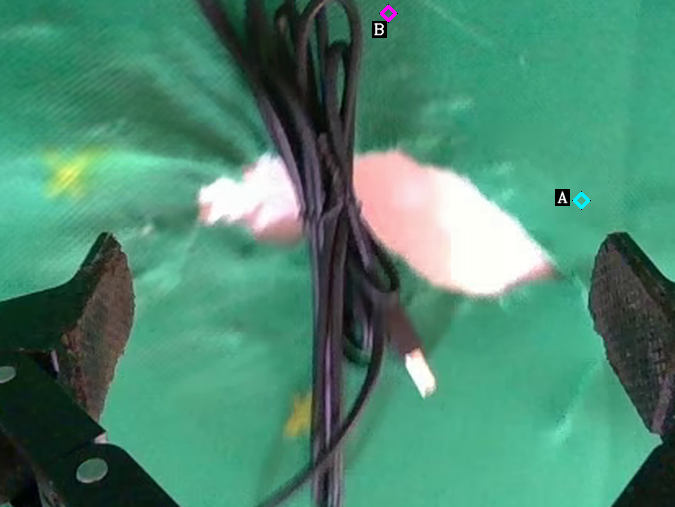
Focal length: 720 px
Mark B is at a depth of 19.2cm.
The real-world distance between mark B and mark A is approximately 7.9cm.
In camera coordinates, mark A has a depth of 21.3cm.
